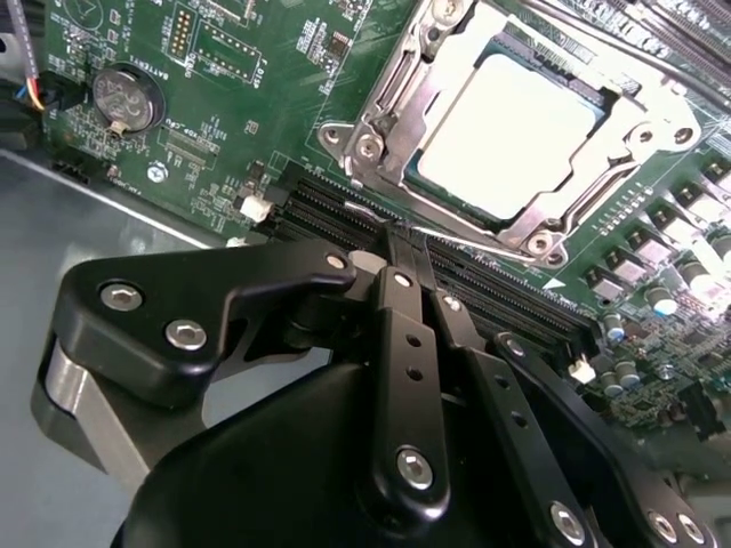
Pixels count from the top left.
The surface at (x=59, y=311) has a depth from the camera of 2.8in.
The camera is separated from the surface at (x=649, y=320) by 7.2in.
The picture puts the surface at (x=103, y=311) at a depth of 2.8in.
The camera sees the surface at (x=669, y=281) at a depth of 6.7in.
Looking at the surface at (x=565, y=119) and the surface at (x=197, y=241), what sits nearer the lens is the surface at (x=565, y=119).
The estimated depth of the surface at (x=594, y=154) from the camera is 5.4in.
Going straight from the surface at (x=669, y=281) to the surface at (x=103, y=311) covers 7.3in.
